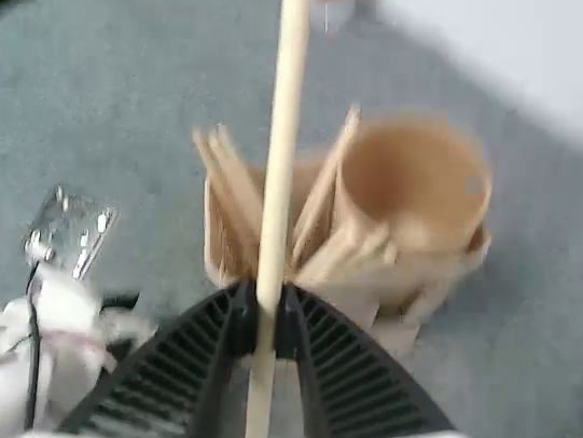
Between the tilted chopstick @ 288,114 and the spot at pixel 144,9, the nearer to the camera turns out to be the tilted chopstick @ 288,114.
The range from the camera to the spot at pixel 54,257 is 16.7 inches.
As for the spot at pixel 570,299 and the spot at pixel 501,136, the farther away is the spot at pixel 501,136.
Comparing how far the spot at pixel 328,437 and the spot at pixel 264,406 are from the camera, the farther is the spot at pixel 264,406.
Going straight from the spot at pixel 144,9 to the tilted chopstick @ 288,114 covers 21.3 inches.
The distance from the camera to the spot at pixel 172,205 is 17.5 inches.
